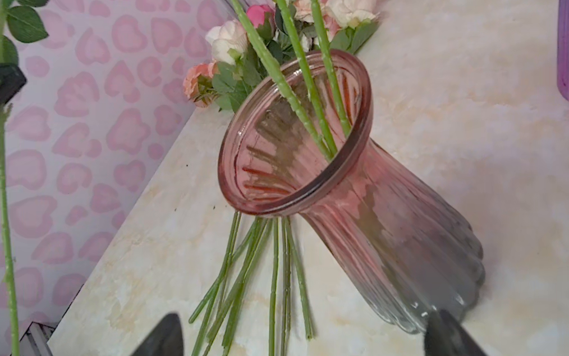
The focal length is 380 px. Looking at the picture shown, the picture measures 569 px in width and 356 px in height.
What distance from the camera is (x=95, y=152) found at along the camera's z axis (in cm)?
75.7

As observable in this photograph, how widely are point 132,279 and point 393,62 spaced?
0.493 metres

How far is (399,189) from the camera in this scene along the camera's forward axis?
0.773ft

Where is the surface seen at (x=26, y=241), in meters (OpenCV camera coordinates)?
(-0.455, 0.099, 0.713)

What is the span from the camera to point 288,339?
398mm

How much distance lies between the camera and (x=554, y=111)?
329 mm

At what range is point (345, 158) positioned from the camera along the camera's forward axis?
0.166 meters

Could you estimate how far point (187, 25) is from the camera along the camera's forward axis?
83.0cm

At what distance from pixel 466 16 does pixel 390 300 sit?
355 millimetres

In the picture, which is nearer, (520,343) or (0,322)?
(520,343)

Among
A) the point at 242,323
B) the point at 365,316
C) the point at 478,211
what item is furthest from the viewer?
the point at 242,323

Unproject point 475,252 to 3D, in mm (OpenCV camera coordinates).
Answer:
(144, 51, 288)

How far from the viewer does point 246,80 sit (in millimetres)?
551

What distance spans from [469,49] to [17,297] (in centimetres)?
82.0

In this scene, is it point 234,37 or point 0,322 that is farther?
point 0,322

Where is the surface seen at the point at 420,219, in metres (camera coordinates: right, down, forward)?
(0.088, 0.024, 0.247)

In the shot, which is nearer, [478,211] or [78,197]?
[478,211]

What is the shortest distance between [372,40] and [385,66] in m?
0.064

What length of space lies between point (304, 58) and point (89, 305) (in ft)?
1.983

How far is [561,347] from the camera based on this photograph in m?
0.262

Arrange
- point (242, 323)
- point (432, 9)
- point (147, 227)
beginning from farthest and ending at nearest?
point (147, 227) > point (432, 9) > point (242, 323)

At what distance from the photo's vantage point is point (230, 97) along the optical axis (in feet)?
1.832

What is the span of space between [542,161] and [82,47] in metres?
0.754
